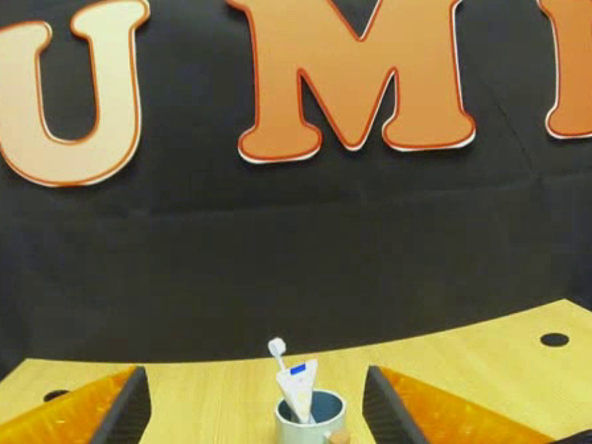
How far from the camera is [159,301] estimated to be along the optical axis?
506 mm

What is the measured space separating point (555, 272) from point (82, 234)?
0.70 metres

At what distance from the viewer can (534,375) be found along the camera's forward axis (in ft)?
1.36

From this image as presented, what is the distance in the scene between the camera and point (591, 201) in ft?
1.88

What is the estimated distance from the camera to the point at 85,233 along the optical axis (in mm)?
466

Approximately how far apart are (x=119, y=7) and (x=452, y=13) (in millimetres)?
407

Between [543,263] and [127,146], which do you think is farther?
[543,263]

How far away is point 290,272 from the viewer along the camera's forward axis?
0.52 m

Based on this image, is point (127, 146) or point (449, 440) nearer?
point (449, 440)

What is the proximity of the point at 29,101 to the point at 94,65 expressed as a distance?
95mm

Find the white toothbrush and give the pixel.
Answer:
(278, 350)

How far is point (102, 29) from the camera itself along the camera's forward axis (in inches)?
15.71

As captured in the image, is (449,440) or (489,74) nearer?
(449,440)

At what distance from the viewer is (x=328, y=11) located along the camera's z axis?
435 mm

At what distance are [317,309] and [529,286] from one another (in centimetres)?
34.5

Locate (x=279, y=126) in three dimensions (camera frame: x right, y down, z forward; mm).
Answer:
(-17, -121, 461)

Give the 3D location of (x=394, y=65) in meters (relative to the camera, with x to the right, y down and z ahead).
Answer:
(0.121, -0.208, 0.463)

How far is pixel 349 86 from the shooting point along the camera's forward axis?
461mm
